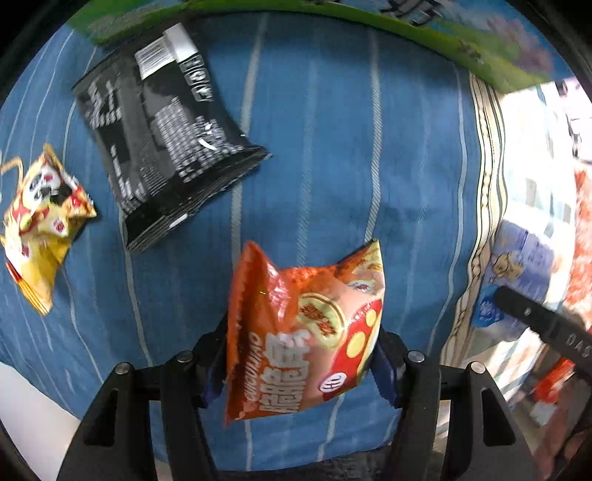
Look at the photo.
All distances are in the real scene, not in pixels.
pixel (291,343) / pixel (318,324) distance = 0.011 m
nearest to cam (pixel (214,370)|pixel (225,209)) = pixel (214,370)
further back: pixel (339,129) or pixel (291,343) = pixel (339,129)
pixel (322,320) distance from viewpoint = 0.073 m
